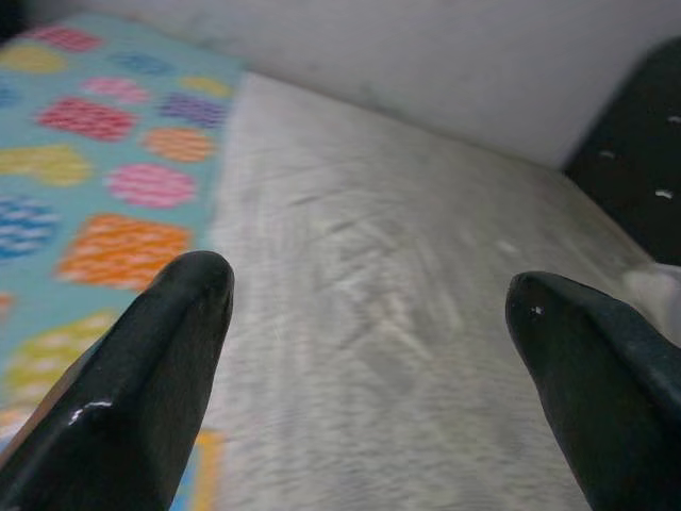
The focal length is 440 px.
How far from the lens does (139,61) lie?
1017 millimetres

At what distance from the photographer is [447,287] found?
29.81 inches

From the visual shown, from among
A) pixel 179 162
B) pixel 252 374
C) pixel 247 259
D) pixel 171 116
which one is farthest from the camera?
pixel 171 116

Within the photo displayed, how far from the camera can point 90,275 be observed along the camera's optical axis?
0.510m

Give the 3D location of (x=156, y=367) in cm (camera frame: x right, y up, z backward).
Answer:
(-2.7, -1.6, -6.2)

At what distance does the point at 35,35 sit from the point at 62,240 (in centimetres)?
66.1

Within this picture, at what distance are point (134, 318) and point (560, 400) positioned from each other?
0.254ft

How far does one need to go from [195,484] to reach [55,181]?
0.475m

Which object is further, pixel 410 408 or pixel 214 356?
pixel 410 408

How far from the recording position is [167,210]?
0.649m

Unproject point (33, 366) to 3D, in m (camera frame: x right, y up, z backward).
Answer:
(-0.292, -0.103, -0.406)

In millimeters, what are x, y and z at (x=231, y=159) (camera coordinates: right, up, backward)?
(-217, 188, -836)

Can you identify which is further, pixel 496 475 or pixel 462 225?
pixel 462 225

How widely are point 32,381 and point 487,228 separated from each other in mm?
890

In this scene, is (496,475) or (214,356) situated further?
(496,475)

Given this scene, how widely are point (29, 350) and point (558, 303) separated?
1.598ft

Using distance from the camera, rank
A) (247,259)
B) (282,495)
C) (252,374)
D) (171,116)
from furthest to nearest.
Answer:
(171,116) → (247,259) → (252,374) → (282,495)

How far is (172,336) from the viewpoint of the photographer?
6.8cm

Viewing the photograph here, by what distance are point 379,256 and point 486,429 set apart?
32.9cm

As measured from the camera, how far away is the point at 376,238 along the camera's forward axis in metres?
0.801

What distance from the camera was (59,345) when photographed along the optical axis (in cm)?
43.0

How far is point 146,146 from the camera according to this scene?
0.760 meters

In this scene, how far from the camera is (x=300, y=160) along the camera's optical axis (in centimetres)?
93.6
